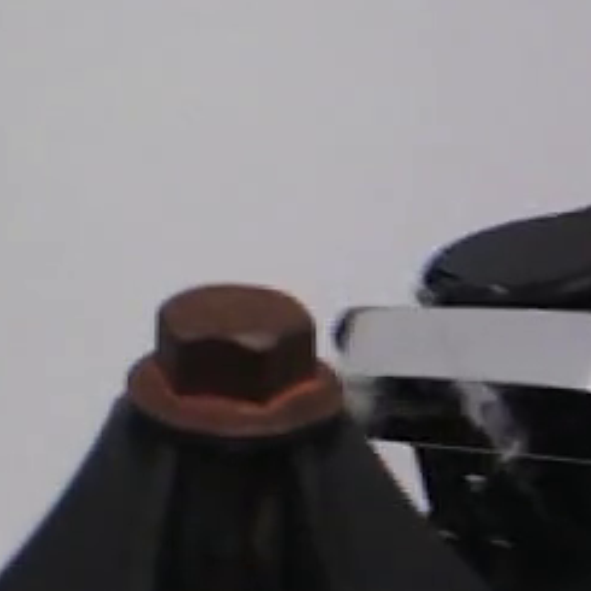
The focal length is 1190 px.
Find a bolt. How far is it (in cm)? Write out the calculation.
Location: (235, 341)
Opposite edges: (158, 343), (314, 343)
Apparent span = 314 - 158 = 156 px
Actual span ≈ 1.3 cm
Depth = focal length · actual span / apparent span = 1190 · 1.3 / 156 = 9.9 cm
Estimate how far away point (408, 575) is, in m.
0.083
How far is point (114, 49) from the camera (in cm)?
70.0
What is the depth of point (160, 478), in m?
0.097
